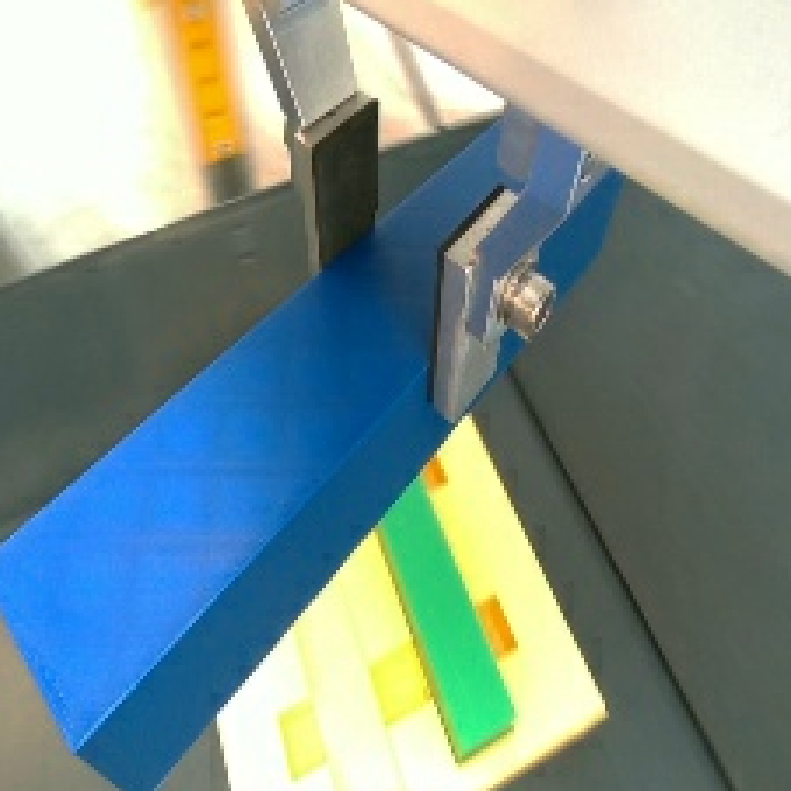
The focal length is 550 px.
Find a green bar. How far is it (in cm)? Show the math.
Pixel: (474, 698)
Edge pixels: (414, 628), (470, 608)
Apparent size = sqrt((470 - 414)^2 + (628 - 608)^2) = 59 px
True size: about 3.7 cm
Depth = focal length * true size / apparent size = 550 * 3.7 / 59 = 34.5 cm
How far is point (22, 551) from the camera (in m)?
0.115
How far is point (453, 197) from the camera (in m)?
0.178
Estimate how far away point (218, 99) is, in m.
0.418
